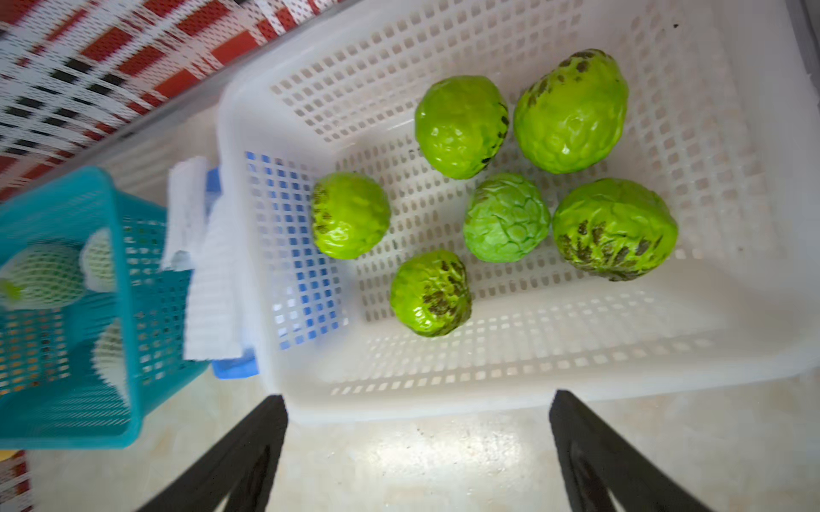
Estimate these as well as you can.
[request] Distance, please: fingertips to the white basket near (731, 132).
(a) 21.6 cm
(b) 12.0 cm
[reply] a
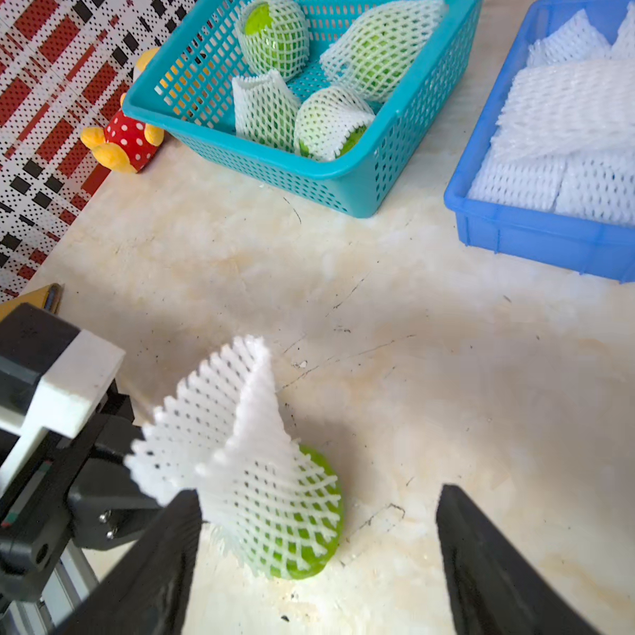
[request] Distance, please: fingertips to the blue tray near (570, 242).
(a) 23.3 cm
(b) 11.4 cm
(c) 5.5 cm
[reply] a
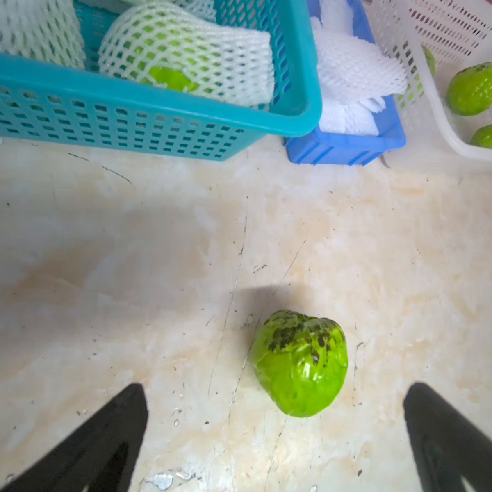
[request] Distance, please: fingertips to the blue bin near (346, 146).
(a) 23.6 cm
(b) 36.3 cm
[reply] a
